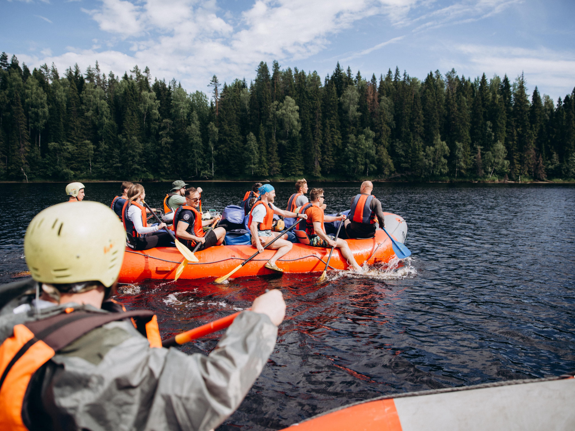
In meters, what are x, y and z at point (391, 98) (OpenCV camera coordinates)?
(18.18, -20.45, 61.73)

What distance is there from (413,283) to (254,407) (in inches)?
202

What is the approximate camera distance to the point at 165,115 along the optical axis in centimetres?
5675

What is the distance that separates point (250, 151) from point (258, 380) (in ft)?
163

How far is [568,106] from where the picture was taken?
5862 cm

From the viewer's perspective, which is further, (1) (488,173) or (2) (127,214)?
(1) (488,173)

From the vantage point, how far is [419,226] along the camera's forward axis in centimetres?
1524

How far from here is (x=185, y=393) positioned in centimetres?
107

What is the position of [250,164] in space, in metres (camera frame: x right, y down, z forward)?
(-5.37, -7.55, 51.81)

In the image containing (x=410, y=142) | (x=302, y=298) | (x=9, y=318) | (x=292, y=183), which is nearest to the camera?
(x=9, y=318)

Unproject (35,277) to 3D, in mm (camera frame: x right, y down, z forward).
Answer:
(-856, 210, 1193)

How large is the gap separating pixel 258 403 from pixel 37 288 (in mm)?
3001

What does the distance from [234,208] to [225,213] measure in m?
0.28

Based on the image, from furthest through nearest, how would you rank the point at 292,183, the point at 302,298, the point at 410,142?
the point at 410,142 → the point at 292,183 → the point at 302,298

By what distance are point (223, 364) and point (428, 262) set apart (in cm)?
928

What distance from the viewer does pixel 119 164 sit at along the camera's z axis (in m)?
50.5

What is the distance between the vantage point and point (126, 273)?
7063 mm

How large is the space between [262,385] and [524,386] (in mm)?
2532

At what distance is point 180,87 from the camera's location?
56.9 metres

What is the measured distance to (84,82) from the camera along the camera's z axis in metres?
63.3

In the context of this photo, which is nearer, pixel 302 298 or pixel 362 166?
pixel 302 298

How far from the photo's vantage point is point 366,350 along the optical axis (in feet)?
15.5

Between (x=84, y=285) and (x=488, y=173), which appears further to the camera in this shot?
(x=488, y=173)
